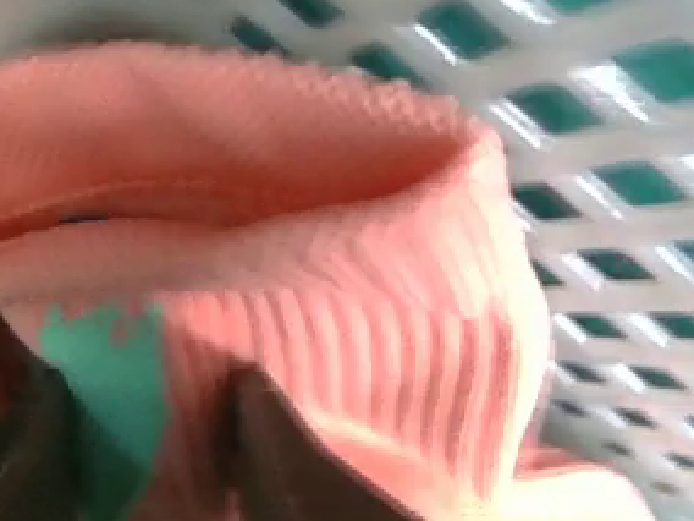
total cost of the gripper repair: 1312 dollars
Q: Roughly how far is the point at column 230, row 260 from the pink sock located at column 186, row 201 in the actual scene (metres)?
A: 0.016
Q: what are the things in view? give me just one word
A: fabric
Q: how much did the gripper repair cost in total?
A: 1312 dollars
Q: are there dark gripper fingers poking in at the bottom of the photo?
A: yes, there are dark, blurry finger shapes at the bottom.
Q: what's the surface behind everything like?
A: it's a pale grey lattice with diamond-shaped holes and green showing through.
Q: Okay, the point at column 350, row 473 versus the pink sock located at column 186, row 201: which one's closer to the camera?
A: point at column 350, row 473
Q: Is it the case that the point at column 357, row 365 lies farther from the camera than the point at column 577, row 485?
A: no
